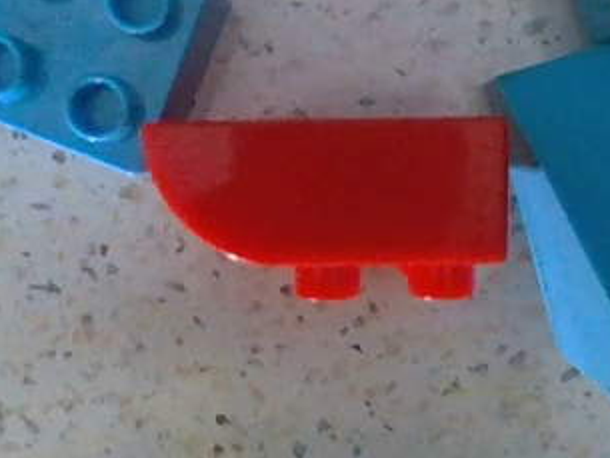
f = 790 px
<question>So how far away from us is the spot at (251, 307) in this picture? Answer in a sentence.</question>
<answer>Along the camera's viewing axis, the spot at (251, 307) is 5.3 in out.</answer>
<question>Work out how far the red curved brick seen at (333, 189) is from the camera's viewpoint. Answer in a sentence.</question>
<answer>The distance between the lens and the red curved brick seen at (333, 189) is 4.0 in.</answer>
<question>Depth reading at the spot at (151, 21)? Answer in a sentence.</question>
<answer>The camera sees the spot at (151, 21) at a depth of 4.4 in.</answer>
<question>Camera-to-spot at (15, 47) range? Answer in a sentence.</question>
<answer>The camera is separated from the spot at (15, 47) by 4.3 in.</answer>
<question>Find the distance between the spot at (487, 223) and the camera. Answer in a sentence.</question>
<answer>Along the camera's viewing axis, the spot at (487, 223) is 4.0 in out.</answer>
